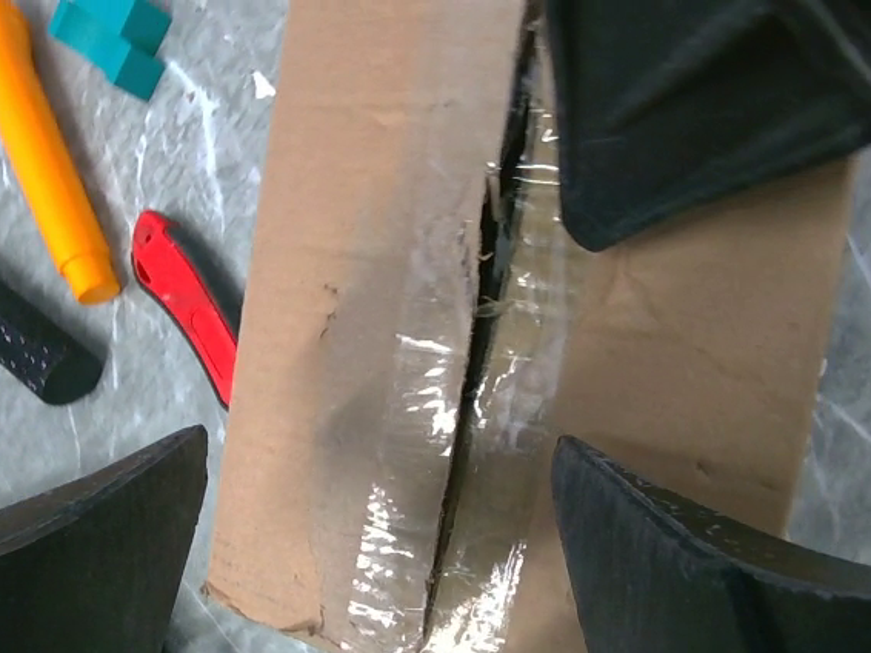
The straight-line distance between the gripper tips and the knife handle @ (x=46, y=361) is 11.1 inches.
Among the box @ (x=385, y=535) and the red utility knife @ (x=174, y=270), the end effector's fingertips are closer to the box.
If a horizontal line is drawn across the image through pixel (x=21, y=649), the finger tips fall above it.
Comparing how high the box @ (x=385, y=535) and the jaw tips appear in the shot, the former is lower.
